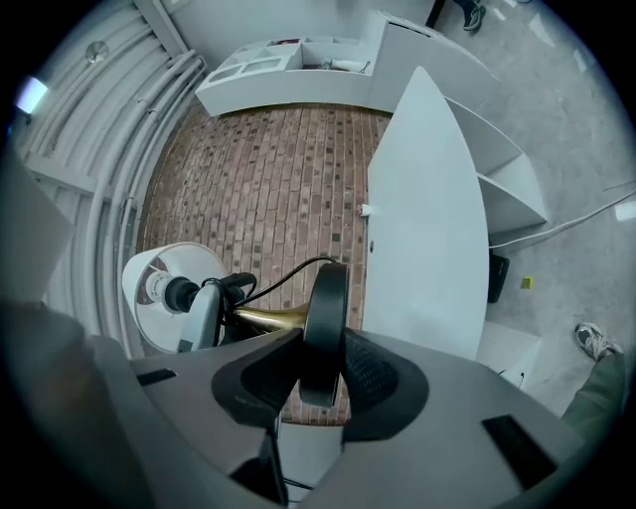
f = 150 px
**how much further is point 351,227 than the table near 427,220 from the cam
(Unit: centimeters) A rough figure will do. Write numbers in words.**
forty-seven centimetres

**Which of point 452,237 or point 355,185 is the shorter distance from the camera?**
point 452,237

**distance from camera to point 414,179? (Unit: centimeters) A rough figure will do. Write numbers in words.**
thirty-six centimetres

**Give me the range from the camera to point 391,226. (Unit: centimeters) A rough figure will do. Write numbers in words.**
fifty-two centimetres

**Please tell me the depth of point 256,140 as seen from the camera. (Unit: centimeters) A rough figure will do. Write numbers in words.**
eighty-two centimetres

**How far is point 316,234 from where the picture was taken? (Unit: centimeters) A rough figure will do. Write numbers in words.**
seventy-eight centimetres

